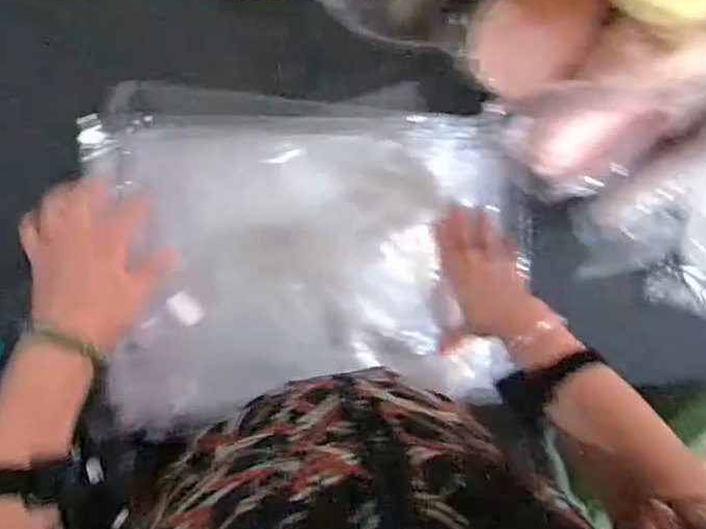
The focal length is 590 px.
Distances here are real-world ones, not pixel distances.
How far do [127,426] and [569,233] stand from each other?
0.521m

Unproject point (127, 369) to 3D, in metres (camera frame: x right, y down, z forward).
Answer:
(-0.236, 0.111, 0.619)

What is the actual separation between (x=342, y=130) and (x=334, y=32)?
0.344 feet

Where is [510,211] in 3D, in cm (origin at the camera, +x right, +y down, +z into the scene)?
(18.3, -6.2, 68.8)

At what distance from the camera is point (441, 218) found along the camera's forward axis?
699 millimetres

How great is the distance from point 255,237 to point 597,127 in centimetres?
37.7

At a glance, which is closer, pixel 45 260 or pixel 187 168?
pixel 45 260

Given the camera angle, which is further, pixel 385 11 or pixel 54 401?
pixel 385 11

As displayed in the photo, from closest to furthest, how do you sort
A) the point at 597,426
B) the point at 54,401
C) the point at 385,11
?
the point at 54,401 < the point at 597,426 < the point at 385,11

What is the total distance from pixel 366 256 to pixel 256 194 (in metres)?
0.144

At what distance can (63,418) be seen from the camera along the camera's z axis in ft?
1.409

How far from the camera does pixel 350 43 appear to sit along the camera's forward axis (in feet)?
2.166

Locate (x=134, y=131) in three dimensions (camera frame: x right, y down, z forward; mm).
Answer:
(-230, -139, 629)

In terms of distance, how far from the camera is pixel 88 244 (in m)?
0.480

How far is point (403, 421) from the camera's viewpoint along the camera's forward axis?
0.392 meters

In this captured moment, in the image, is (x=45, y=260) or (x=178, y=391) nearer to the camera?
(x=45, y=260)

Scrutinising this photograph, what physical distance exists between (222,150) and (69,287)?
0.855 ft

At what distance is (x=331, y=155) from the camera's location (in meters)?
0.688

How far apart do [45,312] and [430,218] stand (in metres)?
0.420

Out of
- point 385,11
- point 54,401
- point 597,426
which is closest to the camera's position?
point 54,401

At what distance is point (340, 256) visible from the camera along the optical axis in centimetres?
68.5

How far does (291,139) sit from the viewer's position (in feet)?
2.244

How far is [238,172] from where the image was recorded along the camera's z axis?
0.676m
